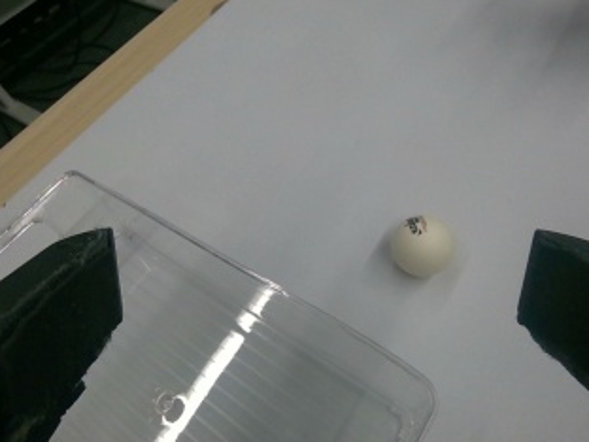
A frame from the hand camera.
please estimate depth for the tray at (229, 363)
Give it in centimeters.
27.3 cm
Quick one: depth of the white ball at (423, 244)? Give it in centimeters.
25.8 cm
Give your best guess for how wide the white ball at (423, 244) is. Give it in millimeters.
36 mm
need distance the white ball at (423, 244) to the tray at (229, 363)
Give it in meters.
0.149 m
